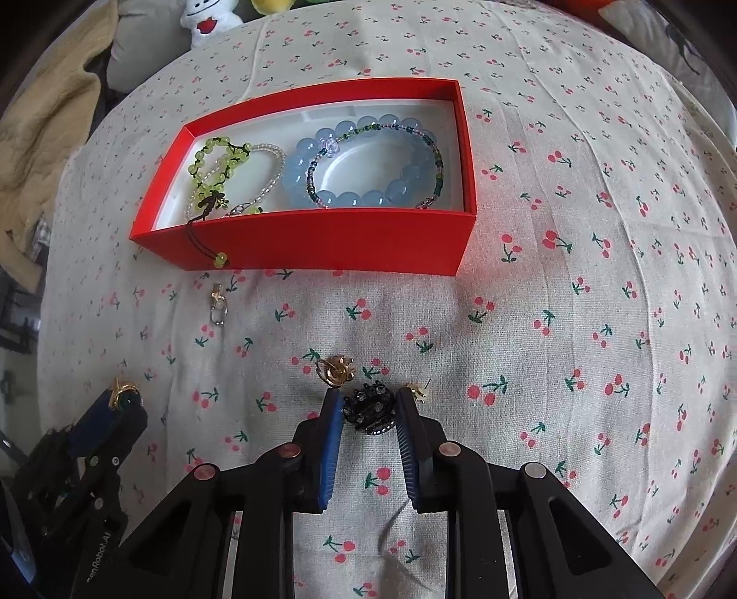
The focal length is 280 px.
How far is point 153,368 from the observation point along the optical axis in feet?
0.483

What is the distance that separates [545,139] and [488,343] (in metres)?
0.156

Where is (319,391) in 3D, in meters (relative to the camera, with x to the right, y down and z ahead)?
(-0.024, 0.032, 0.133)

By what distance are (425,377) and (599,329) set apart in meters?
0.098

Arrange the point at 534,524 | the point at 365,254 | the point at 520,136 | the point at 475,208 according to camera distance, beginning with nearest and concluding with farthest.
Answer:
the point at 534,524
the point at 475,208
the point at 365,254
the point at 520,136

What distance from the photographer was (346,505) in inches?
4.52

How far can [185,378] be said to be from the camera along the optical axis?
0.144 meters

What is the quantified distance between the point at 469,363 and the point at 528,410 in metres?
0.037

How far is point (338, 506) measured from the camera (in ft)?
0.377

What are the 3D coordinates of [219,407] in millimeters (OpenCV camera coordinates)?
(-85, 47, 139)

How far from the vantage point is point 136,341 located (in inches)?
6.02

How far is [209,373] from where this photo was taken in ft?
0.474

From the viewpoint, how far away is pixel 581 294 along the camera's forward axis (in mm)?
117

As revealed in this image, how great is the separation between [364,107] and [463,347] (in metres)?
0.134

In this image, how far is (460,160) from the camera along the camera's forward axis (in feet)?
0.335

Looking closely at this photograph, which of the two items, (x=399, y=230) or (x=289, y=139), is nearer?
(x=399, y=230)

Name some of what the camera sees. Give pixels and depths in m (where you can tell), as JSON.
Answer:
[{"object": "yellow-green beaded bracelet", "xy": [216, 156]}, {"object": "black beaded ring", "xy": [369, 407]}, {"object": "red box", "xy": [322, 243], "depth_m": 0.117}, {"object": "gold ring", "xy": [336, 370]}, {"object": "cherry-print cloth", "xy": [575, 322], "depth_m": 0.115}, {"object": "blue bead bracelet", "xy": [363, 197]}]

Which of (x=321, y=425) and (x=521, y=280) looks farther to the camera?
(x=521, y=280)
